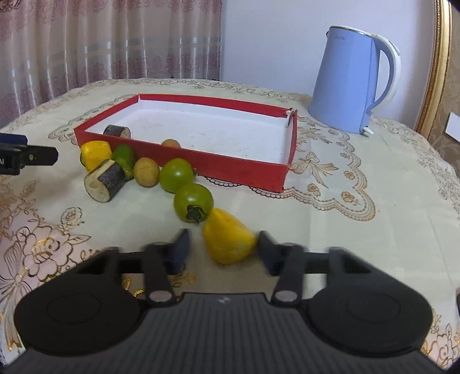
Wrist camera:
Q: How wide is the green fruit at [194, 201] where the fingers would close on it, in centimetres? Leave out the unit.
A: 3.4
